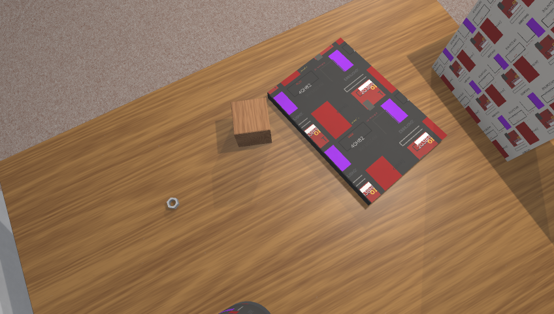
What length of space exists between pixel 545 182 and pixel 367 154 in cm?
28.3

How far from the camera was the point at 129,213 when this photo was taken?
1.780 feet

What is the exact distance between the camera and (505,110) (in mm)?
504

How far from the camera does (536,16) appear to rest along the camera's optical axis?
400 millimetres

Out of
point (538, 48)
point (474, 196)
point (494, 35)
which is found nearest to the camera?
point (538, 48)

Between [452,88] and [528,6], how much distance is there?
0.634ft

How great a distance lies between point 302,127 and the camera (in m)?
0.56

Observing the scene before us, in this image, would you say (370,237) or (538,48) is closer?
(538,48)

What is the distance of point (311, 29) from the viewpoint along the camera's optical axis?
2.114 ft

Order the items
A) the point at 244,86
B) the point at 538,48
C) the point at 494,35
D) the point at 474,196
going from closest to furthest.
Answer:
the point at 538,48
the point at 494,35
the point at 474,196
the point at 244,86

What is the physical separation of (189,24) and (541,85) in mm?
1640

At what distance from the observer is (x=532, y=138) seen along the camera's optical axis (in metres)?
0.48

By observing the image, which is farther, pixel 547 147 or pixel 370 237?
pixel 547 147

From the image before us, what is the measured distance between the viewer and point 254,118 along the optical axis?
20.73 inches

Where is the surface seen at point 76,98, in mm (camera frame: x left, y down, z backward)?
(962, -280, -1629)

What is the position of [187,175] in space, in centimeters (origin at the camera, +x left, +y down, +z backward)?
(14.7, 3.1, -56.0)

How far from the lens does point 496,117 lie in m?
0.53

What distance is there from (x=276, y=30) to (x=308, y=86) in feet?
4.10

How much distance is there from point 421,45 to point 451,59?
84 millimetres

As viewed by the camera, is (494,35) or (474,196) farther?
(474,196)

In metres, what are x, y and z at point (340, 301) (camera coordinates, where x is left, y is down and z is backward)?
(-0.092, 0.209, -0.491)

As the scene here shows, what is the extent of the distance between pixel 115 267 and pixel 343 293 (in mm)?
343

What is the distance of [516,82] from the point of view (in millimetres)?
465
